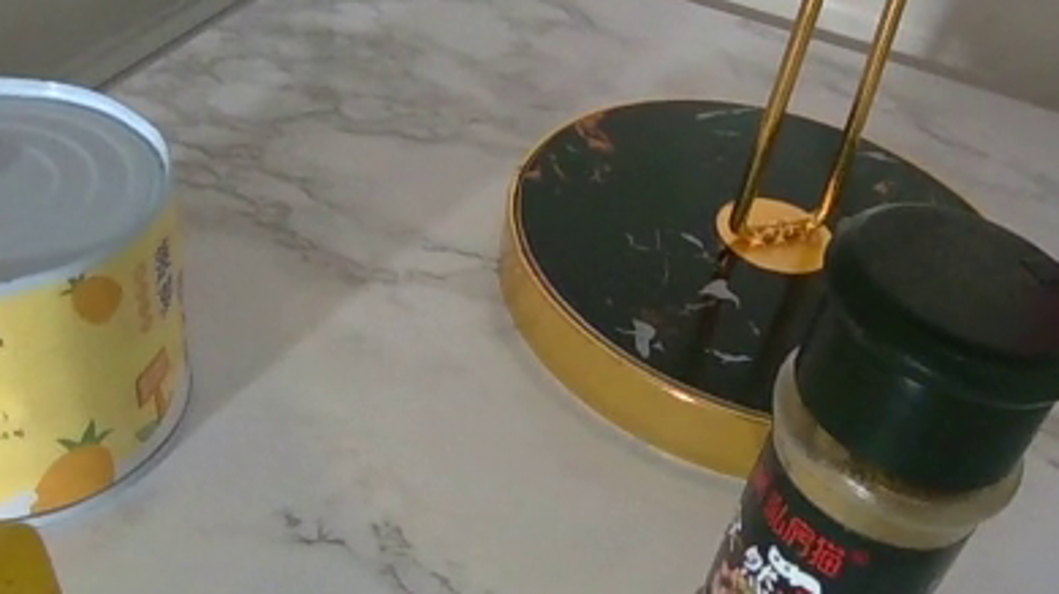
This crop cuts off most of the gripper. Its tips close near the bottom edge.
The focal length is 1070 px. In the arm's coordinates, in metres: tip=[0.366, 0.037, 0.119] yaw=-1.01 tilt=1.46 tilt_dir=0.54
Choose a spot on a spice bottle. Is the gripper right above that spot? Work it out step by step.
Spice bottle: at (954, 332)
Going straight down, the gripper lands: below the image
Error right in the image ≈ 0.050 m
Error up in the image ≈ 0.052 m
Image right, in the arm's axes = (cos(yaw), sin(yaw)) = (cos(-1.01), sin(-1.01)) = (0.532, -0.847)
Image up, in the arm's axes = (-sin(yaw), cos(yaw)) = (0.847, 0.532)
Move = error right * image right + error up * image up = 0.050 * (0.532, -0.847) + 0.052 * (0.847, 0.532) = (0.071, -0.015) m
New position = tip + move = (0.366, 0.037) + (0.071, -0.015) = (0.437, 0.022) m
Length of the move = sqrt(0.071^2 + (-0.015)^2) = 0.073 m
Lined up (within 0.02 m)? 0.073 >= 0.02, so no
